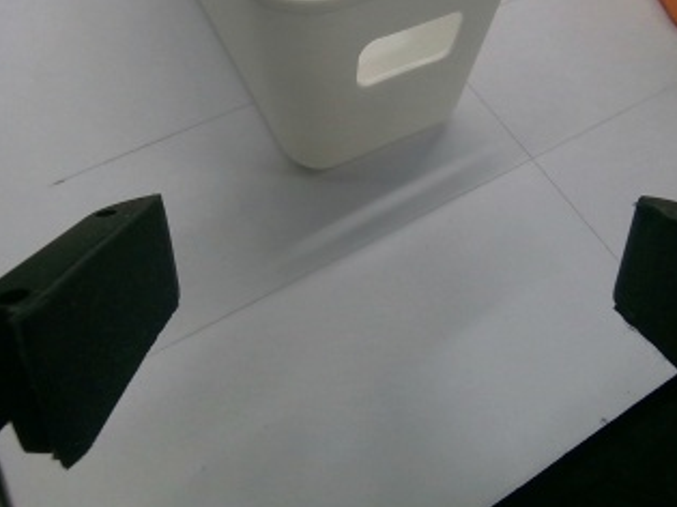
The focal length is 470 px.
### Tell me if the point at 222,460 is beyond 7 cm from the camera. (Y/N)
Y.

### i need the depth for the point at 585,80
About 23.5 cm.

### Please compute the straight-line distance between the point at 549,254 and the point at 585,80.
About 10.6 cm.

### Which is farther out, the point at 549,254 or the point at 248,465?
The point at 549,254.

